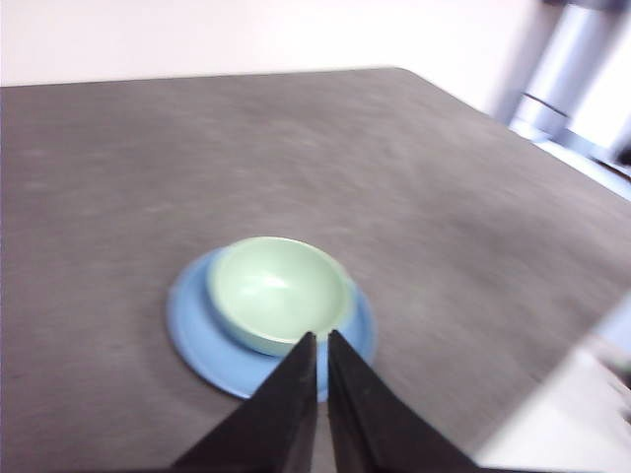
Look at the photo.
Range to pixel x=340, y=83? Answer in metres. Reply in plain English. The distance from the camera to pixel x=340, y=83 is 1.040 metres.
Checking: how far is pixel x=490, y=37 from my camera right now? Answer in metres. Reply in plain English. The photo places pixel x=490, y=37 at a depth of 1.474 metres.
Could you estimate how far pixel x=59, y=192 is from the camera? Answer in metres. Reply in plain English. The depth of pixel x=59, y=192 is 0.543 metres.
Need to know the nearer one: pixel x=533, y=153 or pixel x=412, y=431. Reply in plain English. Pixel x=533, y=153 and pixel x=412, y=431 differ in depth, and the closer of them is pixel x=412, y=431.
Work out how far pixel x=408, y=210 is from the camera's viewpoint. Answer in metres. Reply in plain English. Pixel x=408, y=210 has a depth from the camera of 0.696 metres.
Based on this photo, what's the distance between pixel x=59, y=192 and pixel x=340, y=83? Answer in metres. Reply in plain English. Pixel x=59, y=192 and pixel x=340, y=83 are 0.684 metres apart.
